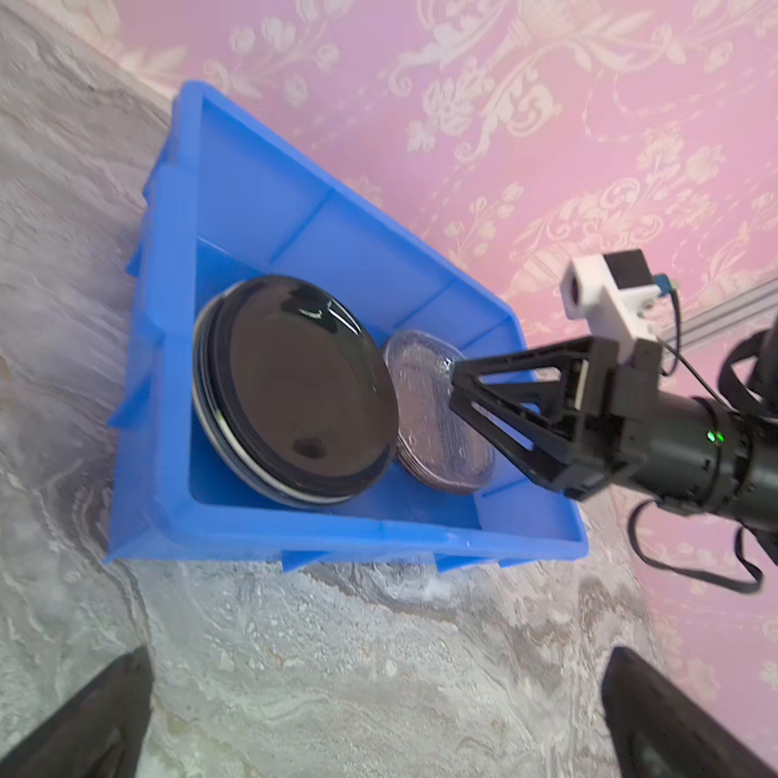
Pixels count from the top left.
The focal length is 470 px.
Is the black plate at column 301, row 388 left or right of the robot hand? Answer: left
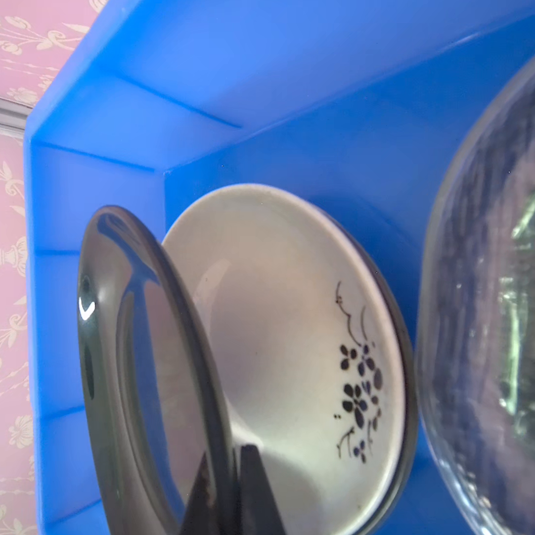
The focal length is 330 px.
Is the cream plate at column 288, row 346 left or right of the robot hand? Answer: right
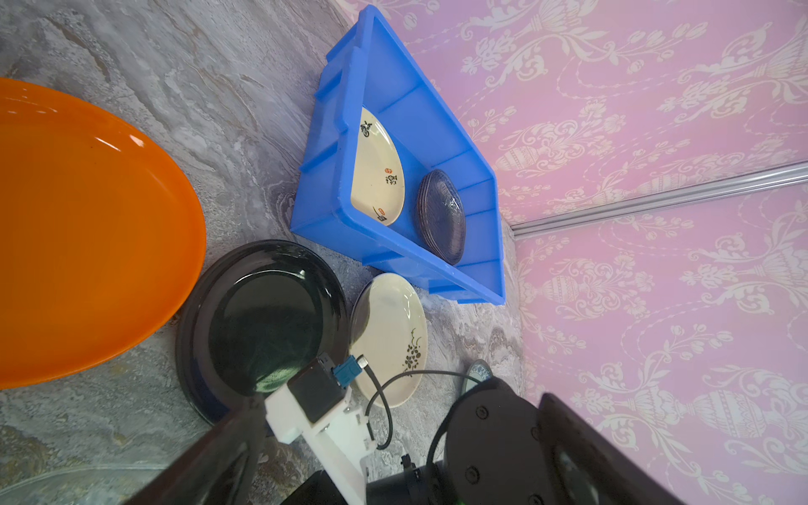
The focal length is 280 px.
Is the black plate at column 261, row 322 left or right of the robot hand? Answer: left
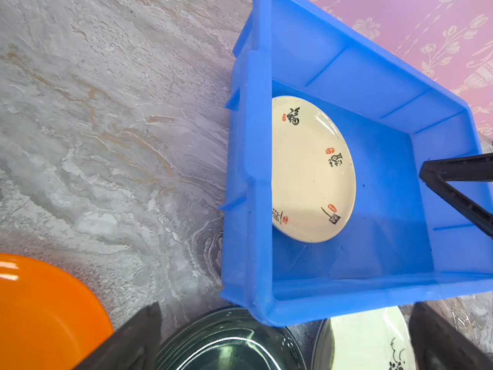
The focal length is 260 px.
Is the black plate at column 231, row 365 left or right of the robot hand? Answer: left
